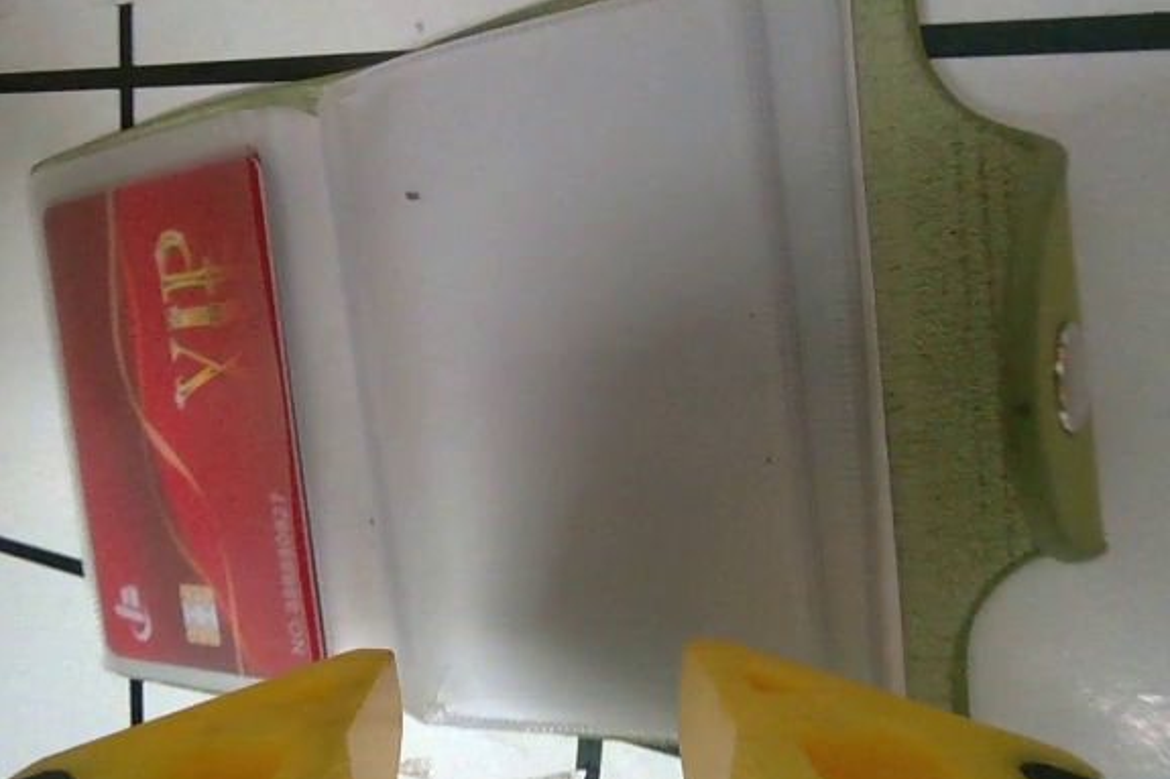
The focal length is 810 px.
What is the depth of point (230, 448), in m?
0.138
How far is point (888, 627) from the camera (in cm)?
10.2
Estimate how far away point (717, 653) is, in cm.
8.5
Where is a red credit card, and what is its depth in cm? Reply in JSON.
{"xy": [159, 263], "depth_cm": 14.0}
